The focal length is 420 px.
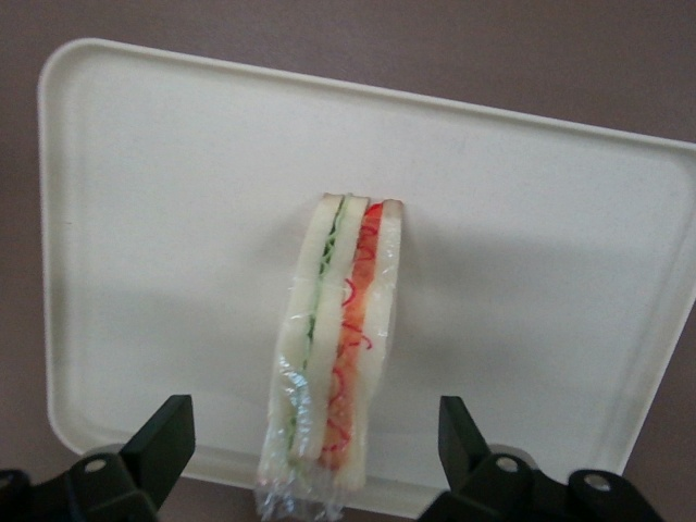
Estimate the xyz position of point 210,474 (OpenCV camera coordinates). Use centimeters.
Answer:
(-9.9, 14.7, 29.6)

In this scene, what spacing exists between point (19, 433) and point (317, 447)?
259mm

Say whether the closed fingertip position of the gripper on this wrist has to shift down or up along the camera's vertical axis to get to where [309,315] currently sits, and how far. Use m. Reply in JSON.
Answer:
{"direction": "up", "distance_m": 0.031}

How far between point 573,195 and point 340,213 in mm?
131

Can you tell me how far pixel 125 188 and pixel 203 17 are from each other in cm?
10.6

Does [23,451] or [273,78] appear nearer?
[273,78]

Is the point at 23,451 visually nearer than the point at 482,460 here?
No

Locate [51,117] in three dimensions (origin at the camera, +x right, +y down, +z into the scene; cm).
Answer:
(-17.1, -8.5, 23.9)

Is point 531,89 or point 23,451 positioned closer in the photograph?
point 531,89

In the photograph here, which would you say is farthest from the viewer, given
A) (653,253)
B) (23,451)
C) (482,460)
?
(23,451)

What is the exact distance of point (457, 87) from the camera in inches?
8.84

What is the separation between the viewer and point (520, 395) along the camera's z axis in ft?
0.880

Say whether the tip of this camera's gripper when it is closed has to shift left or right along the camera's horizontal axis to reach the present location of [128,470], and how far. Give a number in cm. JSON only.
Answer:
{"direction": "left", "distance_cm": 4.7}

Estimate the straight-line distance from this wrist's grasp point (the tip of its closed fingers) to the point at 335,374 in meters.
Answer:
0.021

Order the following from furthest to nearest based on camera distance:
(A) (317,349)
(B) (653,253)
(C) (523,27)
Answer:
1. (B) (653,253)
2. (C) (523,27)
3. (A) (317,349)

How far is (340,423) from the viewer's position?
0.181 metres

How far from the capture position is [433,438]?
0.921ft

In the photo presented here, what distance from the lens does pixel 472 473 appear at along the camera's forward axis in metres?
0.102

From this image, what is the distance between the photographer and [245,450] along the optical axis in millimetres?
292

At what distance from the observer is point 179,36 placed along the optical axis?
0.228 m

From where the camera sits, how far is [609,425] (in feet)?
0.887

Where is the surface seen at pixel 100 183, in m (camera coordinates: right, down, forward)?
(-0.149, -0.050, 0.250)

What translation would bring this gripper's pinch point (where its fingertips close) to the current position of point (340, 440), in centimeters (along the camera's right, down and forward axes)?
(0.8, 2.2, 1.6)

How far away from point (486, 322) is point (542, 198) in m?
0.079

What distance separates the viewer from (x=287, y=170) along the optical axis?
241 millimetres

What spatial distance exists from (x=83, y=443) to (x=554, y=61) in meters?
0.379

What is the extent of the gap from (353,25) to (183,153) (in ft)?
0.388
